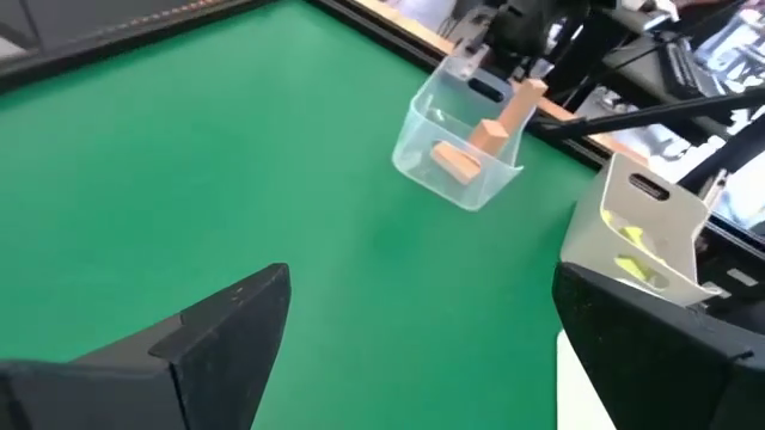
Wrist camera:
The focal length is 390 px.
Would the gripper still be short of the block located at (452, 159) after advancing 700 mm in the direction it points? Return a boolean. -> False
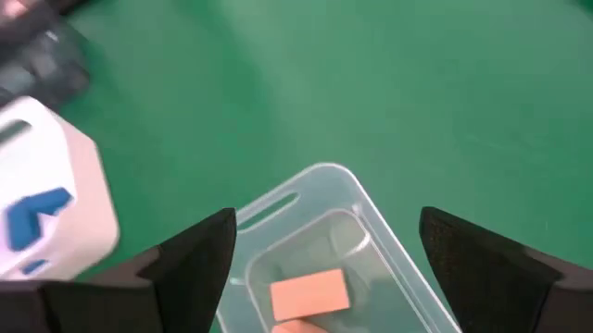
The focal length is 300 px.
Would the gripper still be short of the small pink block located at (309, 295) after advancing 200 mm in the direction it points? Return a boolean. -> False
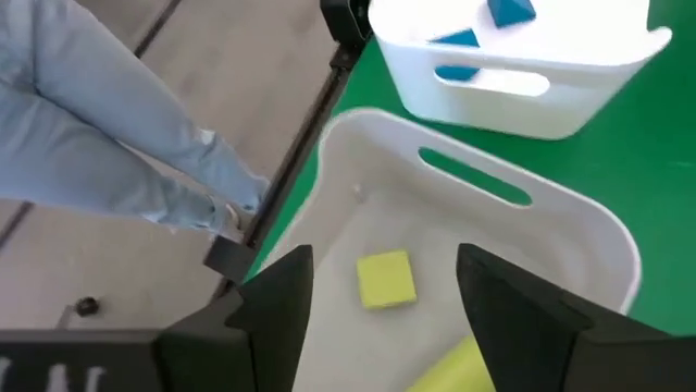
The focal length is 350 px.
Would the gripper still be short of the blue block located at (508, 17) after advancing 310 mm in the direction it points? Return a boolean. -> False
